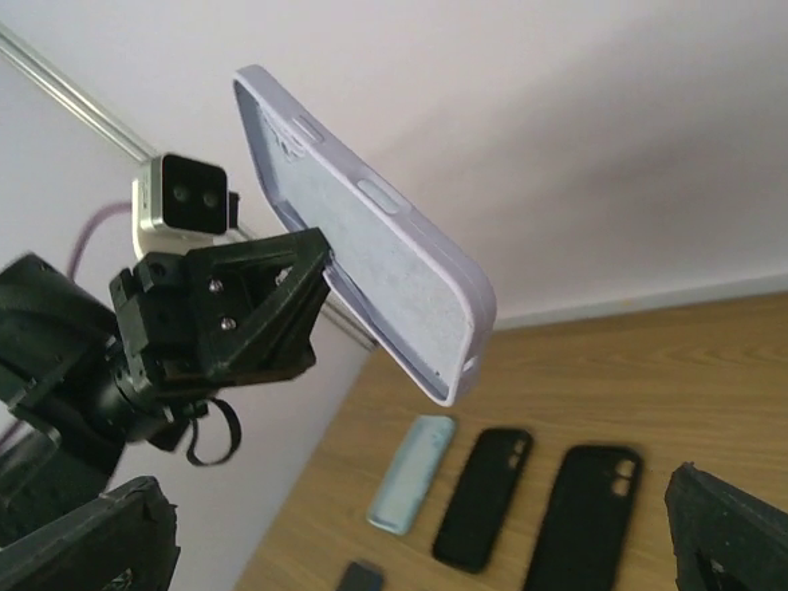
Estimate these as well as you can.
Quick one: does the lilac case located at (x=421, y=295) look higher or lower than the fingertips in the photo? higher
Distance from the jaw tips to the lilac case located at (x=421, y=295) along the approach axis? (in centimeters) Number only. 9.2
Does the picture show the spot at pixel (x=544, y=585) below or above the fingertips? below
